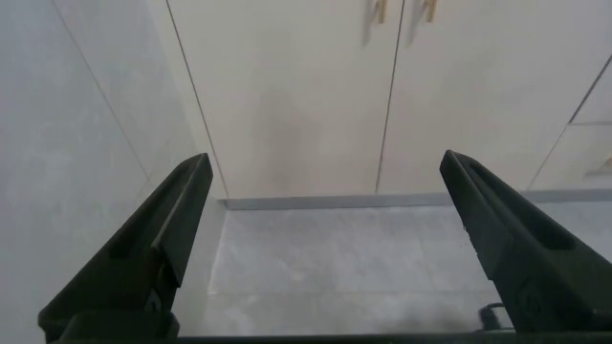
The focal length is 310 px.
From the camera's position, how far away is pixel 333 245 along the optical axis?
868 mm

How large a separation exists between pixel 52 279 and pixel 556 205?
1.213 meters

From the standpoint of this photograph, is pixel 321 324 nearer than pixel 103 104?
No

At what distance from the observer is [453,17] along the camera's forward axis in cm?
53.8

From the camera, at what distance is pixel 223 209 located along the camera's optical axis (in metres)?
0.924

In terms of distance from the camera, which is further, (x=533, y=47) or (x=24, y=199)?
(x=533, y=47)

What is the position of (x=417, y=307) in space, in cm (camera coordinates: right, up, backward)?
(27.3, -31.6, -73.9)

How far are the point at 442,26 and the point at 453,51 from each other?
5.7 cm

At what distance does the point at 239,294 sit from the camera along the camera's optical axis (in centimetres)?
77.6

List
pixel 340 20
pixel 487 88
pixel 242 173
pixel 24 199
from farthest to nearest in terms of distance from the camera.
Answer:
pixel 242 173
pixel 487 88
pixel 340 20
pixel 24 199

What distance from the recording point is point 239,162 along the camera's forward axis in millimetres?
768

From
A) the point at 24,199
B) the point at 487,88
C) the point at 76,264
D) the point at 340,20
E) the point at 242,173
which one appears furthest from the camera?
the point at 242,173

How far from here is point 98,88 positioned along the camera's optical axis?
1.502ft

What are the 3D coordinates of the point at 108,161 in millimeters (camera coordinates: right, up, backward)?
(-301, 22, -477)

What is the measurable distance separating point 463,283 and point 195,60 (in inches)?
31.62

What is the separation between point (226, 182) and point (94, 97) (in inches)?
15.78

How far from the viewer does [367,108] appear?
2.171 feet

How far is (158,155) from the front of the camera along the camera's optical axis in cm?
60.1

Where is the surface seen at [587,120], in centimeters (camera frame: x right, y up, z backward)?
(63.7, 12.2, -68.5)

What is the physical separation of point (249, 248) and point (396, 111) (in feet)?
1.741

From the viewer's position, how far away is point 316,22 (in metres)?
0.545

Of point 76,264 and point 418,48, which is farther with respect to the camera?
point 418,48

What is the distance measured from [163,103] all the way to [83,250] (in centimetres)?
31.0
